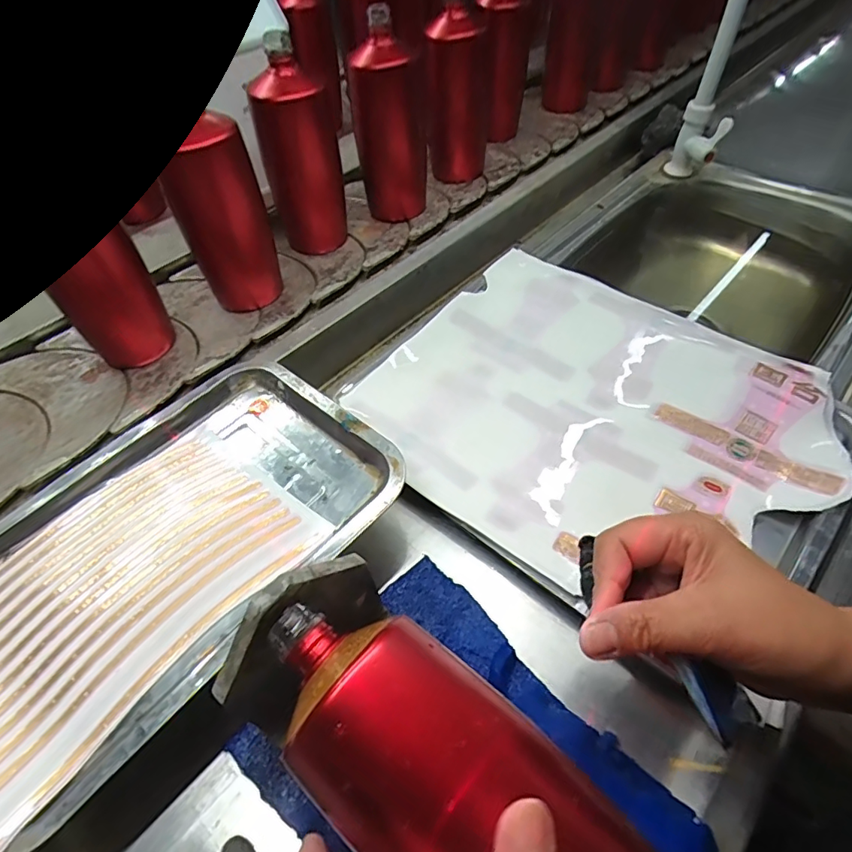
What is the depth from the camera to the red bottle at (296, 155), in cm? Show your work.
Edge pixels: (270, 30), (323, 255)
Real size parallel to the image plane ≈ 25.2 cm
Apparent size = √((323 − 270)² + (255 − 30)²) = 231 px
Focal length ≈ 520 px
Distance = focal length × real size ÷ apparent size = 520 × 25.2 ÷ 231 = 56.7 cm
